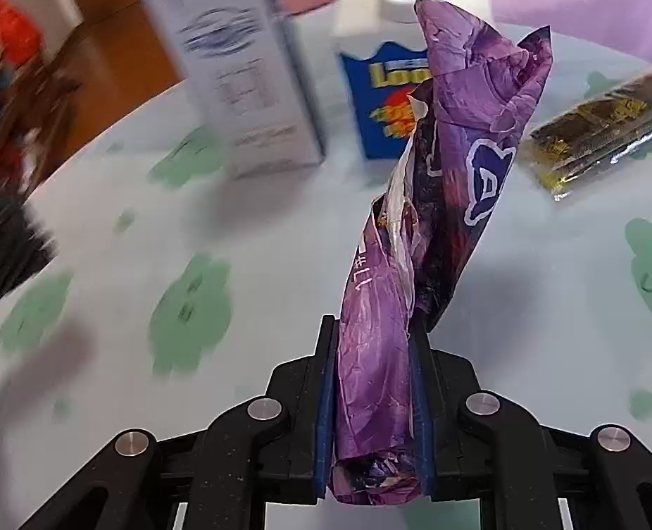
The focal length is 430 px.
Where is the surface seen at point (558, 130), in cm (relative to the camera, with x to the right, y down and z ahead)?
(11.9, -6.7, 19.4)

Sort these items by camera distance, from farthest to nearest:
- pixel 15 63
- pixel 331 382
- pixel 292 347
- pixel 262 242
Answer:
pixel 15 63 → pixel 262 242 → pixel 292 347 → pixel 331 382

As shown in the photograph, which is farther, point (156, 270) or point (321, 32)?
point (321, 32)

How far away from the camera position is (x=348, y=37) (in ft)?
0.594

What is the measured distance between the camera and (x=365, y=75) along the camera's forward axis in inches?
7.69

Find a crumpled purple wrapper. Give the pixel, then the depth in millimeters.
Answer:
(442, 177), 103 millimeters

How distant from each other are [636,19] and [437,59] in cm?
105.5

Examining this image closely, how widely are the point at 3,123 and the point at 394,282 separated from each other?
1.689 m

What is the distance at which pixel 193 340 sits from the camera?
195mm

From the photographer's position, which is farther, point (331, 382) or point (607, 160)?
point (607, 160)

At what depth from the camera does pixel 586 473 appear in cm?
6.1

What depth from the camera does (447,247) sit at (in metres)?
0.107

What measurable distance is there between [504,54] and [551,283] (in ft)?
0.340

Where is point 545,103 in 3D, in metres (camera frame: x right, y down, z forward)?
(0.125, -0.091, 0.215)

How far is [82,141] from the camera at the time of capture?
1.684 m

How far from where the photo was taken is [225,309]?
0.200m

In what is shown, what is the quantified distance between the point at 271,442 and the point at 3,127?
66.76 inches

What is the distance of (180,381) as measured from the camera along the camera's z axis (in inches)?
7.24
